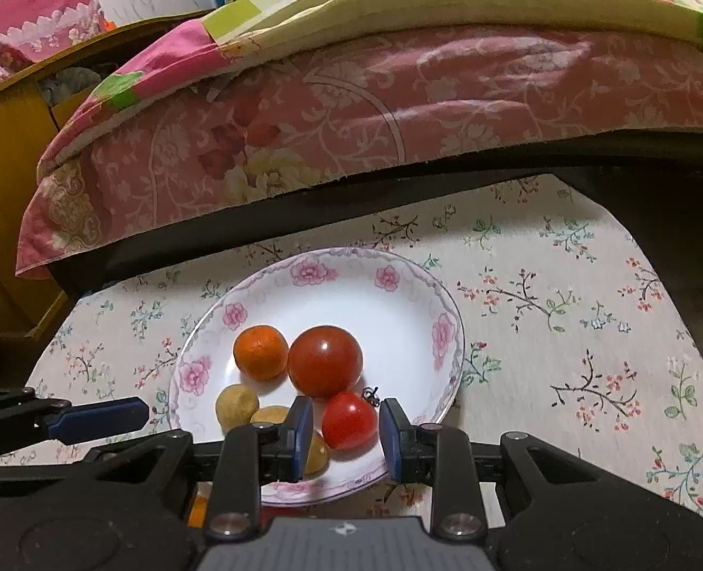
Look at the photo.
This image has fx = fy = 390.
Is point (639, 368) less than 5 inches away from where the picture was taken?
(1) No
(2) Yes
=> 1
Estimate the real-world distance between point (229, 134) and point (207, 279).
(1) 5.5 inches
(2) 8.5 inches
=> 1
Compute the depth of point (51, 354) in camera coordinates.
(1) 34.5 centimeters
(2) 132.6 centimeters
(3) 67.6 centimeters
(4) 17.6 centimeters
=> 1
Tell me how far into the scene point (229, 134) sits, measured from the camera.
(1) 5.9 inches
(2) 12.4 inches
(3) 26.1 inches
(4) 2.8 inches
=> 2
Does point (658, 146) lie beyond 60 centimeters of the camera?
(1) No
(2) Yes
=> 1
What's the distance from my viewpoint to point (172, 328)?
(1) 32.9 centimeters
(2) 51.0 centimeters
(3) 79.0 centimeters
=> 1
